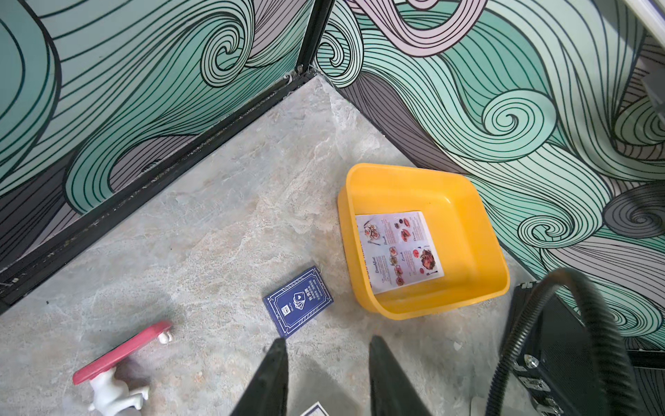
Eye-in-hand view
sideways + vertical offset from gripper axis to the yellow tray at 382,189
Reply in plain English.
The alignment correction needed for the yellow tray at 382,189 in the end effector's frame is 4.6 inches to the right and 3.8 inches down.

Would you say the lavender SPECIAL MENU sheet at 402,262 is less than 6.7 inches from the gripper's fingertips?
No

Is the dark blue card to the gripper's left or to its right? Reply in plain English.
Should be left.

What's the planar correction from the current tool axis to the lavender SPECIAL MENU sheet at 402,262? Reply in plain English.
It's 5.9 inches to the right and 8.1 inches down.

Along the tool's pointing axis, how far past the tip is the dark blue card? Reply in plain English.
Approximately 7.5 inches.

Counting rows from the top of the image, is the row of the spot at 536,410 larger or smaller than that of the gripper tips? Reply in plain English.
The row number is larger for the spot at 536,410.

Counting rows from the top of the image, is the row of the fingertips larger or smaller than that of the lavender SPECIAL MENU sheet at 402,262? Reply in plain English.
The row number is larger for the fingertips.

